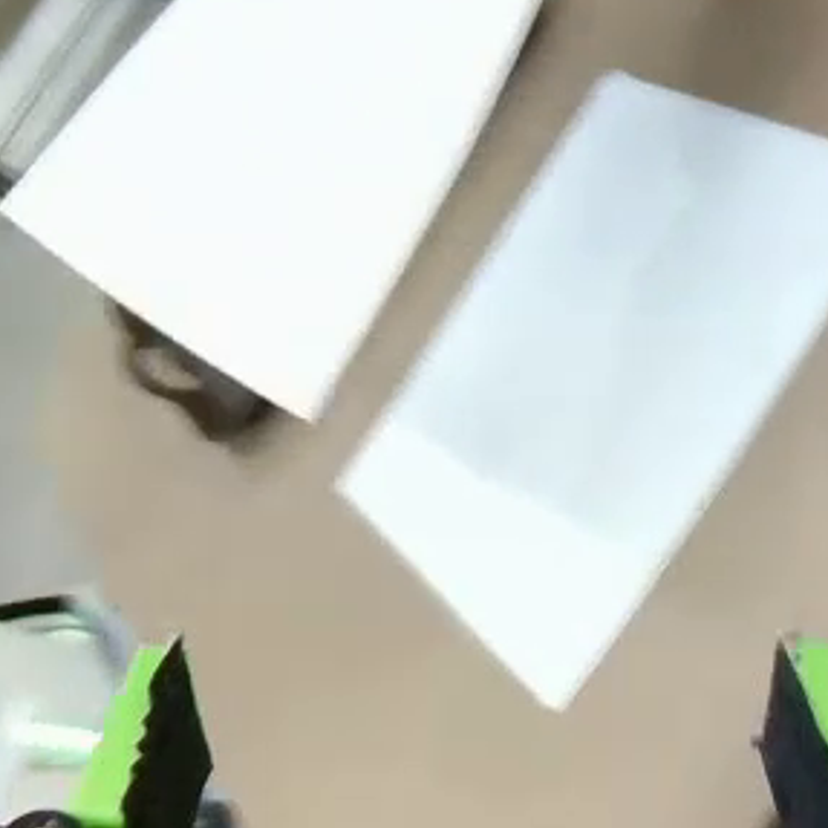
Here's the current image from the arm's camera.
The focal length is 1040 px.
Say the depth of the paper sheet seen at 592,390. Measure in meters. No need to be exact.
Roughly 0.52 meters from the viewpoint.
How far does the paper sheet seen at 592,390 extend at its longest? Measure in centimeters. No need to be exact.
30 centimeters or so.
